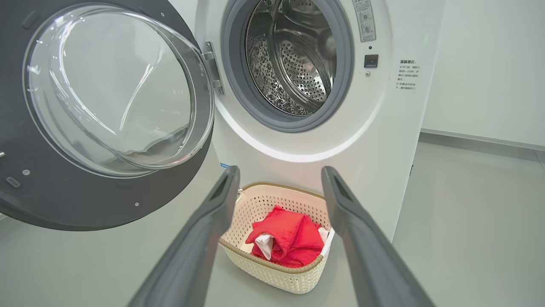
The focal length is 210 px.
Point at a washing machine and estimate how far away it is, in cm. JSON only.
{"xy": [343, 114], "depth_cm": 42.6}
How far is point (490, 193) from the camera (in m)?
0.63
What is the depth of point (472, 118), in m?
0.77
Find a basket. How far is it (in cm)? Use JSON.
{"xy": [262, 195], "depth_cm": 61.9}
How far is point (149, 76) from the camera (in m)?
0.40
